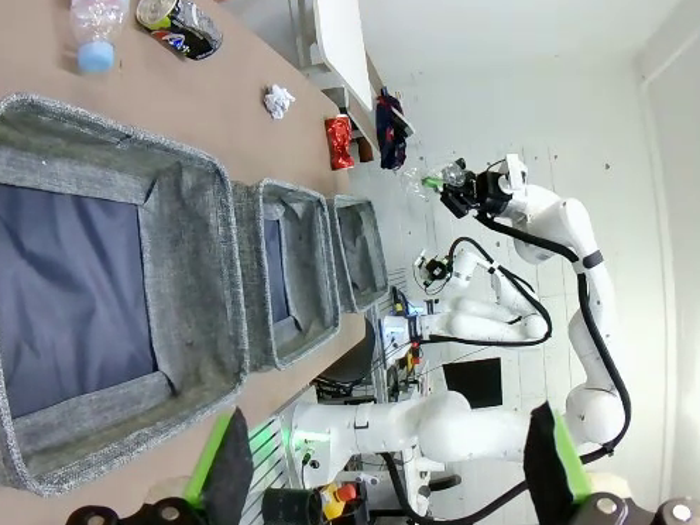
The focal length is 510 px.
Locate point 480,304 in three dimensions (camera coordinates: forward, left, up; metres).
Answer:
(2.151, -0.562, -0.177)

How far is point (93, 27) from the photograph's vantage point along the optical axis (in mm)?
366

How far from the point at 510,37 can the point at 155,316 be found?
3487mm

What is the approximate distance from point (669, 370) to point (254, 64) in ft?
12.44

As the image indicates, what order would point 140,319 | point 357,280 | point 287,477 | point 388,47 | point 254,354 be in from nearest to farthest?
1. point 140,319
2. point 254,354
3. point 287,477
4. point 357,280
5. point 388,47

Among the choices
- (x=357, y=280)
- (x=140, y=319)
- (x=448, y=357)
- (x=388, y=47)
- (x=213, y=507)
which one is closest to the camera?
(x=213, y=507)

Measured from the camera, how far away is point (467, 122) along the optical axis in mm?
3806

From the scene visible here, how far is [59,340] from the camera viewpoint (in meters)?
0.34

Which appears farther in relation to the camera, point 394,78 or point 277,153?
point 394,78

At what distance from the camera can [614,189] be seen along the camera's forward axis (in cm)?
348.5

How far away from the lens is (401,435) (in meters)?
1.03

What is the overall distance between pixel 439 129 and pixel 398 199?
2.113 feet

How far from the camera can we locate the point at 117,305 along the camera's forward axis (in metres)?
0.42

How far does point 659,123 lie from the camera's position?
3.16 metres

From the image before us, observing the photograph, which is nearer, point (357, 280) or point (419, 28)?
point (357, 280)

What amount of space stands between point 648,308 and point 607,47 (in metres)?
1.98

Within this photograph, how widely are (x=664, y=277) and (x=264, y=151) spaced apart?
141.14 inches

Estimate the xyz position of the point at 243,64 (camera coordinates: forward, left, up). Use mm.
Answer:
(734, 163, 304)

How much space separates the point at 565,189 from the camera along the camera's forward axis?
359.4 cm

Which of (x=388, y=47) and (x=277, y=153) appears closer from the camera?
(x=277, y=153)

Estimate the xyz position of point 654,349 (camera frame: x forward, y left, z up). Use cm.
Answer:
(338.0, -231.1, -63.7)

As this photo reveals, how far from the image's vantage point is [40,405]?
1.025ft

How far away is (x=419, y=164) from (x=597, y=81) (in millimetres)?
1581
